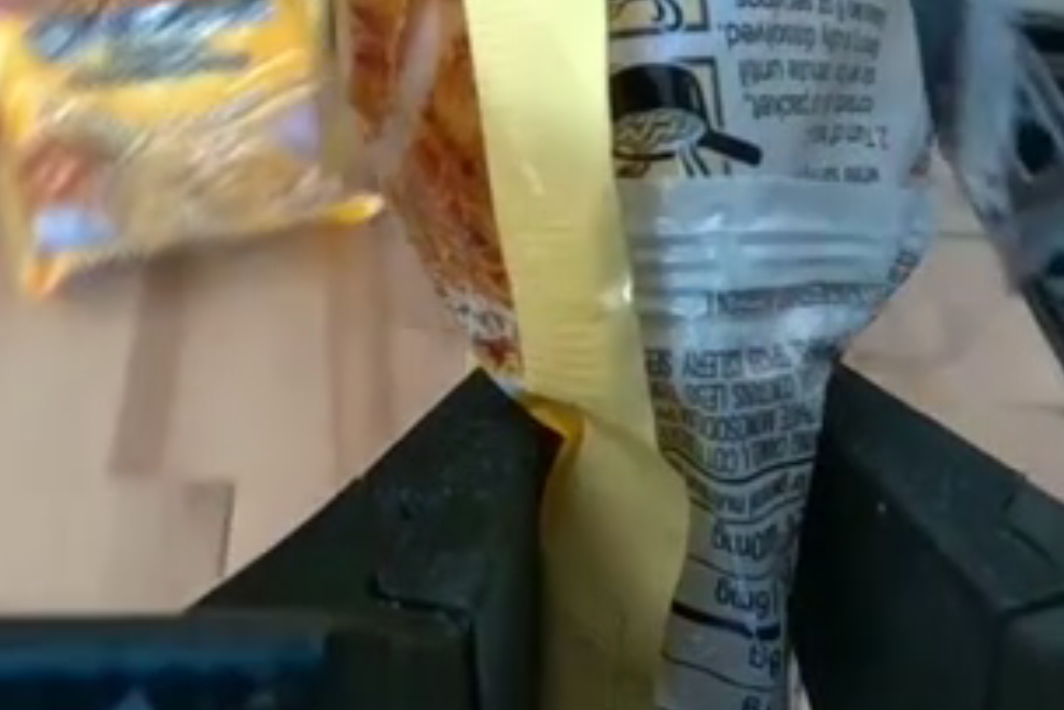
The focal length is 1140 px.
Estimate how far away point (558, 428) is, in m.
0.079
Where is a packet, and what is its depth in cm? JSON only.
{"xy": [628, 33], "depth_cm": 7.4}
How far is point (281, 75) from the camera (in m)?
0.487
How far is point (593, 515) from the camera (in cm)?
7.7
